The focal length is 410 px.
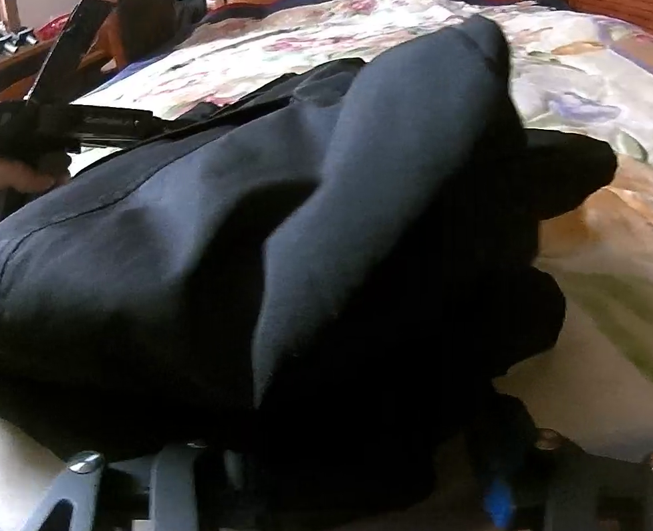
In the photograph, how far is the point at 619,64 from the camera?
0.40 m

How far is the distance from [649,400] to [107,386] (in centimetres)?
15.6

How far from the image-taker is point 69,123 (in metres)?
0.23

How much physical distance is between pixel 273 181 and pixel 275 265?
0.02 meters

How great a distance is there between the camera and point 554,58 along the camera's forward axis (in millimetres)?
476

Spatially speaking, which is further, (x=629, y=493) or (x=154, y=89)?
(x=154, y=89)

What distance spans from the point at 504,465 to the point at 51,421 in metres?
0.12

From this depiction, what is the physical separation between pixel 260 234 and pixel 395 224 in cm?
2.9

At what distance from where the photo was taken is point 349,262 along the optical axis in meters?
0.07

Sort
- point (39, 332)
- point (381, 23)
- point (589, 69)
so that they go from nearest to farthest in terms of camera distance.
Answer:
point (39, 332) < point (589, 69) < point (381, 23)

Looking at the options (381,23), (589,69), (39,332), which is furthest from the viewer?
(381,23)

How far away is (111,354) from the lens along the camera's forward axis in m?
0.08

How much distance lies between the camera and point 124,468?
0.08 m

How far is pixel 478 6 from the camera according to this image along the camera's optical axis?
1220 mm

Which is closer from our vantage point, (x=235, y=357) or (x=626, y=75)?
(x=235, y=357)

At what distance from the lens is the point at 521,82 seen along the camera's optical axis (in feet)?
1.26

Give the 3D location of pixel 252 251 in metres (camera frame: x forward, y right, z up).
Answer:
(0.085, -0.015, 0.003)

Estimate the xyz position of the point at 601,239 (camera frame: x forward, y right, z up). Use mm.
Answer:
(167, 131, 12)

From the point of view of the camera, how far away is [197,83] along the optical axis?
2.102ft

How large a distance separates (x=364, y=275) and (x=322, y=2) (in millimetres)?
1624

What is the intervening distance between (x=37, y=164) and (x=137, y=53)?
1298mm

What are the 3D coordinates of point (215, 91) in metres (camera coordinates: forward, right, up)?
(0.563, -0.170, 0.254)

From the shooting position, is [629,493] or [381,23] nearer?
[629,493]
